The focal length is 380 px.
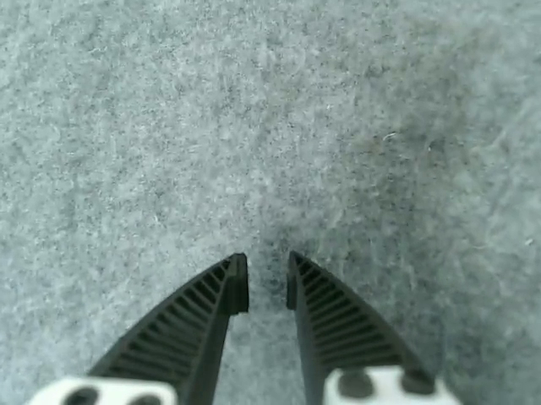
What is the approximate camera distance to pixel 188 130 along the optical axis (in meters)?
0.174

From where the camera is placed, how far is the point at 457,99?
160mm

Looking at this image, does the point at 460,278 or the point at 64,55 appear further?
the point at 64,55

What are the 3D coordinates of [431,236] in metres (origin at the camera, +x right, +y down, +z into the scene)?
(0.063, 0.013, 0.149)

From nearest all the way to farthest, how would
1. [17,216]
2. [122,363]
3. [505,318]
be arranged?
[122,363]
[505,318]
[17,216]

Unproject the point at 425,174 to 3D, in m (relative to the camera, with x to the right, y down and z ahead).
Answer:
(0.063, -0.012, 0.154)

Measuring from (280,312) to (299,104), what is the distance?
0.294ft

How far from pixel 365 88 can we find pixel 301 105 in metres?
0.029

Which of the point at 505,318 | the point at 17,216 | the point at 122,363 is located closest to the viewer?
the point at 122,363

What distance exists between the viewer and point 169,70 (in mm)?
183

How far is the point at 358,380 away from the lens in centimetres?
7.0

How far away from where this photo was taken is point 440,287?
14.4 cm

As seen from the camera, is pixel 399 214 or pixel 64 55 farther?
pixel 64 55

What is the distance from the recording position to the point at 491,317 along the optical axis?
0.140 m

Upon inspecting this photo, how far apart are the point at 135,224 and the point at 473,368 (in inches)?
5.66

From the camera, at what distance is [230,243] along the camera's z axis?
15.9 centimetres

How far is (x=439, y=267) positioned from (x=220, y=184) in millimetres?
94

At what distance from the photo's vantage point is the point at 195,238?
16.2cm

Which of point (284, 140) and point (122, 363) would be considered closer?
point (122, 363)

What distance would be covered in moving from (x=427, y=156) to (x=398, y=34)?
0.193 ft

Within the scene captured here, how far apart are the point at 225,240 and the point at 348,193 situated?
0.055 metres

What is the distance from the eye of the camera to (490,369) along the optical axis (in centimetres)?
13.6

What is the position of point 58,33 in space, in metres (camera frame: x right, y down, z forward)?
(-0.108, -0.088, 0.196)
